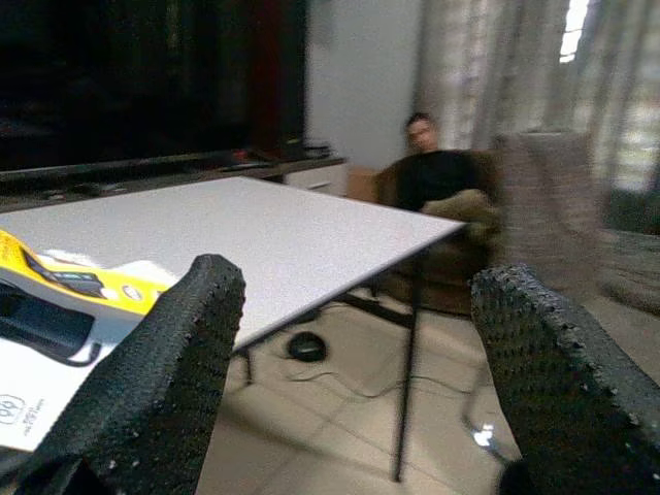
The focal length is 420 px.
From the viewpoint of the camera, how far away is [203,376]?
0.242ft

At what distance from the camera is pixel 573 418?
0.066 m

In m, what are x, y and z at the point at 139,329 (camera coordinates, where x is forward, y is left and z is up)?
(0.070, 0.032, -0.014)

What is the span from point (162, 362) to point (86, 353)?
0.774 ft

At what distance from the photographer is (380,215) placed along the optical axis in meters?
0.892

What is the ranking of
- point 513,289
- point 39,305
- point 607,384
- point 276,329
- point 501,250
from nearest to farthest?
point 607,384, point 513,289, point 39,305, point 276,329, point 501,250

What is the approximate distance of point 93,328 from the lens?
0.261m

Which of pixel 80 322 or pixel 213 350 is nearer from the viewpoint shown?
pixel 213 350

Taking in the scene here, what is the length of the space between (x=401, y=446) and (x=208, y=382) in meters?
1.040

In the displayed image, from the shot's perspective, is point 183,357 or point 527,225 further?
point 527,225

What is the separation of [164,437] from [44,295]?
0.231 metres

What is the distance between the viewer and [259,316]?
47.8 centimetres

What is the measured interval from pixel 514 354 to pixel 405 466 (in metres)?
1.139

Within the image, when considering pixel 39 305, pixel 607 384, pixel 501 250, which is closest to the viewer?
pixel 607 384

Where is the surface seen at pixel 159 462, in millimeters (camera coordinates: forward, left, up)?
(59, 25, -31)

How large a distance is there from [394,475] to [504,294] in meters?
1.101

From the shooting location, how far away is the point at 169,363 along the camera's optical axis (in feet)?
0.204

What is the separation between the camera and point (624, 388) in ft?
0.197

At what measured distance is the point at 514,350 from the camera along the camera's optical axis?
83 mm

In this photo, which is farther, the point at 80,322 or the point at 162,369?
the point at 80,322

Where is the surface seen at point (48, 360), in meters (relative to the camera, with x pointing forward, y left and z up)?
(0.246, 0.167, -0.069)

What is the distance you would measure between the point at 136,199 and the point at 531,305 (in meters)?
0.990

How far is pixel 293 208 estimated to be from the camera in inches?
35.71
